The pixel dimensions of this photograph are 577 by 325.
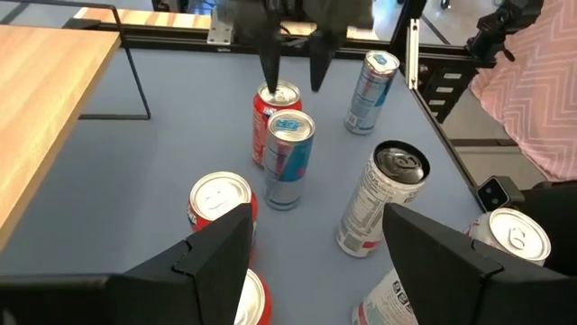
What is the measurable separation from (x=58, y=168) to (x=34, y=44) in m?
0.166

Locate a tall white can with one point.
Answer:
(379,199)

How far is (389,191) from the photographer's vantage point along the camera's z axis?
0.890 ft

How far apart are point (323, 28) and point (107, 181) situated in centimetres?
35.4

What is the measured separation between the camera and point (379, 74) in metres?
0.444

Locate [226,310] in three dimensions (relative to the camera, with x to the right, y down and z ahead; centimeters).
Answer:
(-1.7, 3.9, 7.7)

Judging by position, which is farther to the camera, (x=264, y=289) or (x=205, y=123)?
(x=205, y=123)

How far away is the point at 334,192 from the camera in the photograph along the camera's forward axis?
0.447m

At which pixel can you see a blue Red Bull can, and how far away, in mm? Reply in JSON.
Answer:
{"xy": [288, 158], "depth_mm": 330}

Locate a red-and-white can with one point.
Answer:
(219,208)

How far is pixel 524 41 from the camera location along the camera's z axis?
1.875 m

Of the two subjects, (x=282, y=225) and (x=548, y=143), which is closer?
(x=282, y=225)

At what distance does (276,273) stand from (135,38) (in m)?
0.594

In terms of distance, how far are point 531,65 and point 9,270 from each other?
2512mm

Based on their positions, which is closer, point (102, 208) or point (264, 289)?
point (264, 289)

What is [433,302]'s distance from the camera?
0.248 feet

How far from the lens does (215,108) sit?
53.5 centimetres

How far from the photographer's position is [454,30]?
296.6 centimetres

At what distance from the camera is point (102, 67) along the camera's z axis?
1.112 feet

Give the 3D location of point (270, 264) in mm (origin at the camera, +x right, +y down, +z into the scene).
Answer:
(-25, 123, 360)
